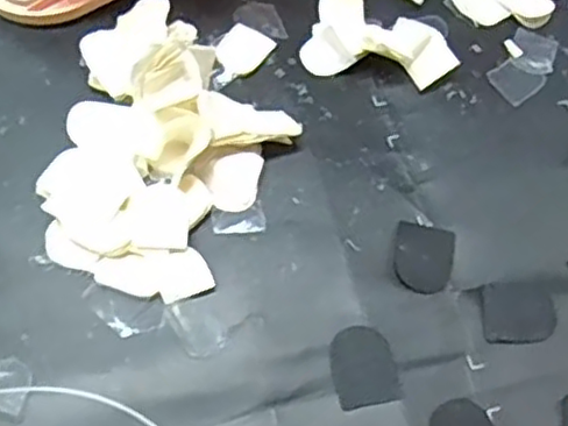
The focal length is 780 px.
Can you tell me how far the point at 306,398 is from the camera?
1.107ft

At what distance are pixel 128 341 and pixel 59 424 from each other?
0.144 feet

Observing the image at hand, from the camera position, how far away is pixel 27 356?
1.092 ft

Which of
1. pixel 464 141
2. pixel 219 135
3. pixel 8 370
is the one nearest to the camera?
pixel 8 370

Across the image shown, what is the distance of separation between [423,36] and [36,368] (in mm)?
250

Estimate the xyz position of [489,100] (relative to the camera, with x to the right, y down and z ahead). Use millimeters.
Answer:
(108, -59, 412)

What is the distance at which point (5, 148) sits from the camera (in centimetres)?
37.4

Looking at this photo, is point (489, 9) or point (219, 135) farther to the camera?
point (489, 9)

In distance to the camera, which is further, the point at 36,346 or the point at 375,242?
the point at 375,242

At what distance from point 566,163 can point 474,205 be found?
5.7cm

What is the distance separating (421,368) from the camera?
34.7 cm

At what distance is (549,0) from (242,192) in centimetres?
20.9

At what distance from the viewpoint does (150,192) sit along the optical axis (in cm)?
35.9

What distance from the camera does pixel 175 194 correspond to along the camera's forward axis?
1.174 ft

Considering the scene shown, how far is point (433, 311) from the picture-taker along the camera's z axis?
36.0cm

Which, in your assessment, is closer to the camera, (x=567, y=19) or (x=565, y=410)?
(x=565, y=410)

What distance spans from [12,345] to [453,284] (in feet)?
0.659

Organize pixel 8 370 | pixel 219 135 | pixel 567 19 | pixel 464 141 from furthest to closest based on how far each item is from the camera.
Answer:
pixel 567 19, pixel 464 141, pixel 219 135, pixel 8 370

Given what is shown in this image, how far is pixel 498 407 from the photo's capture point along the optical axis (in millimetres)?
344

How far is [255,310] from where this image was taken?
35.1 centimetres

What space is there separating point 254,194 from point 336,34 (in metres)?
0.104

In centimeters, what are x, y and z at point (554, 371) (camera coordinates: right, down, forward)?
(12.1, 7.1, 35.3)

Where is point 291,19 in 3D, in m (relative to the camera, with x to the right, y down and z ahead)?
(0.004, -0.105, 0.421)
